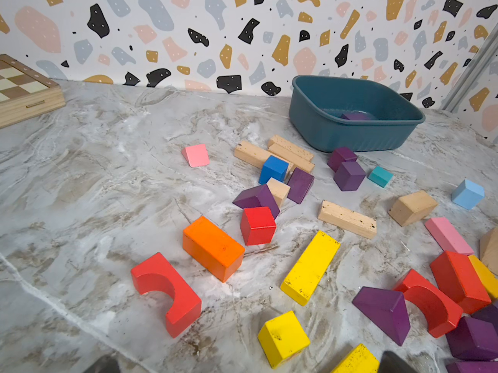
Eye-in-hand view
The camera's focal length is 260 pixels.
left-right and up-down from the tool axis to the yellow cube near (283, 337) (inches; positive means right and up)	(+1.0, -3.1)
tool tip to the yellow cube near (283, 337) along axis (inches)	3.0
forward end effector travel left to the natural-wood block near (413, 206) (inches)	10.1
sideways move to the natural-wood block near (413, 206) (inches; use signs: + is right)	+8.8
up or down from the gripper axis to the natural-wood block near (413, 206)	down
